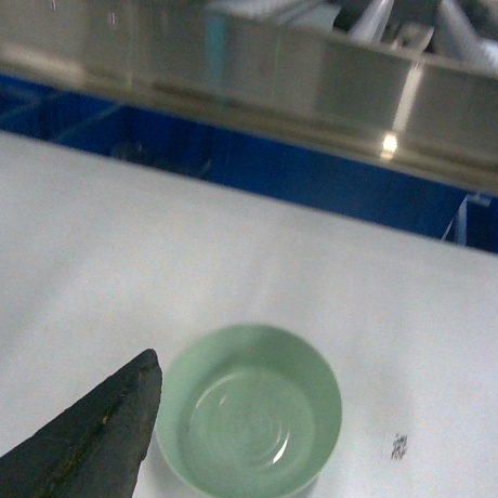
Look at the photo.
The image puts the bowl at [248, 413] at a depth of 0.32 meters.
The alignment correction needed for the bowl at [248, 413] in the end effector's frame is 0.05 meters left and 0.18 meters down.
